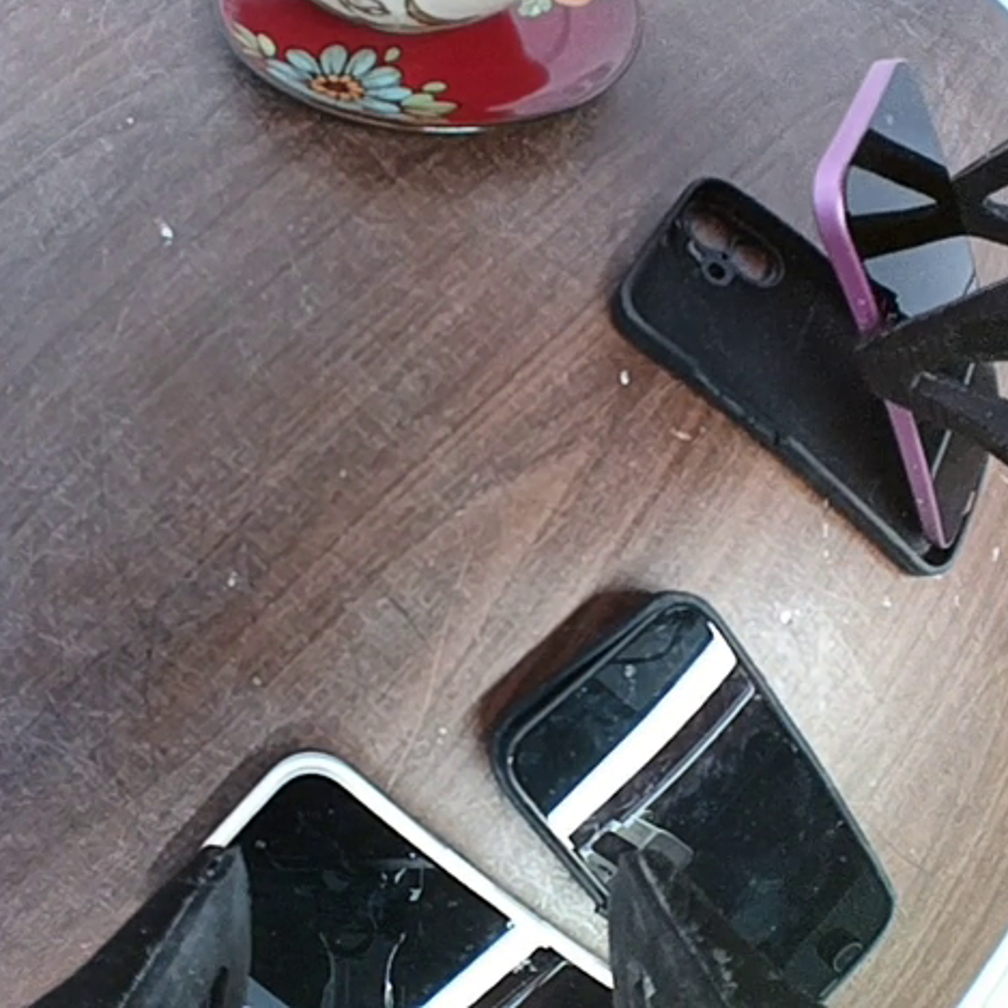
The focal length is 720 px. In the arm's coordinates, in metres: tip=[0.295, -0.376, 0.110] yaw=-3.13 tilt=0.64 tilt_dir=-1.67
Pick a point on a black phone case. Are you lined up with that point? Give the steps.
Black phone case: at (764, 347)
Spot straight below the gripper: (400, 783)
Error right in the picture: about 0.117 m
Error up in the picture: about 0.132 m
Picture right, in the arm's axes = (cos(yaw), sin(yaw)) = (cos(-3.13), sin(-3.13)) = (-1.000, -0.012)
Picture up, in the arm's axes = (-sin(yaw), cos(yaw)) = (0.012, -1.000)
Move = error right * picture right + error up * picture up = 0.117 * (-1.000, -0.012) + 0.132 * (0.012, -1.000) = (-0.115, -0.133) m
New position = tip + move = (0.295, -0.376) + (-0.115, -0.133) = (0.180, -0.509) m
Distance to move = sqrt((-0.115)^2 + (-0.133)^2) = 0.176 m
Lined up (within 0.02 m)? 0.176 >= 0.02, so no
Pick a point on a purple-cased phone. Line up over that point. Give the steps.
Purple-cased phone: at (830, 179)
Spot straight below the gripper: (400, 783)
Error right in the picture: about 0.092 m
Error up in the picture: about 0.136 m
Picture right, in the arm's axes = (cos(yaw), sin(yaw)) = (cos(-3.13), sin(-3.13)) = (-1.000, -0.012)
Picture up, in the arm's axes = (-sin(yaw), cos(yaw)) = (0.012, -1.000)
Move = error right * picture right + error up * picture up = 0.092 * (-1.000, -0.012) + 0.136 * (0.012, -1.000) = (-0.090, -0.137) m
New position = tip + move = (0.295, -0.376) + (-0.090, -0.137) = (0.205, -0.513) m
Distance to move = sqrt((-0.090)^2 + (-0.137)^2) = 0.164 m
Lined up before moving (within 0.02 m)? 0.164 >= 0.02, so no
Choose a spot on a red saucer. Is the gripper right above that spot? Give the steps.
Red saucer: at (536, 61)
Spot straight below the gripper: (400, 783)
Error right in the picture: about 0.044 m
Error up in the picture: about 0.240 m
Picture right, in the arm's axes = (cos(yaw), sin(yaw)) = (cos(-3.13), sin(-3.13)) = (-1.000, -0.012)
Picture up, in the arm's axes = (-sin(yaw), cos(yaw)) = (0.012, -1.000)
Move = error right * picture right + error up * picture up = 0.044 * (-1.000, -0.012) + 0.240 * (0.012, -1.000) = (-0.041, -0.241) m
New position = tip + move = (0.295, -0.376) + (-0.041, -0.241) = (0.254, -0.617) m
Distance to move = sqrt((-0.041)^2 + (-0.241)^2) = 0.244 m
Lined up (within 0.02 m)? 0.244 >= 0.02, so no
